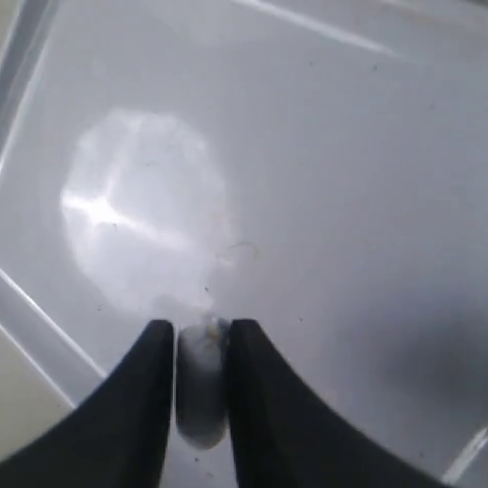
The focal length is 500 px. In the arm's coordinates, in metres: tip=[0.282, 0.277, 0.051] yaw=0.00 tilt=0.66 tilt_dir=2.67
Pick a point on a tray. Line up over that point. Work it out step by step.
Tray: pixel (309, 168)
Going straight down, the gripper lands at: (293, 311)
Offset right in the image ~ 0.002 m
Offset up in the image ~ 0.047 m
Image right, in the arm's axes = (cos(yaw), sin(yaw)) = (cos(0.00), sin(0.00)) = (1.000, 0.000)
Image up, in the arm's axes = (-sin(yaw), cos(yaw)) = (0.000, 1.000)
Move = offset right * image right + offset up * image up = 0.002 * (1.000, 0.000) + 0.047 * (0.000, 1.000) = (0.002, 0.047) m
Target = tip + move = (0.282, 0.277) + (0.002, 0.047) = (0.284, 0.324) m
Distance to move = sqrt(0.002**2 + 0.047**2) = 0.047 m
Lined up before moving (within 0.02 m)? 0.047 >= 0.02, so no
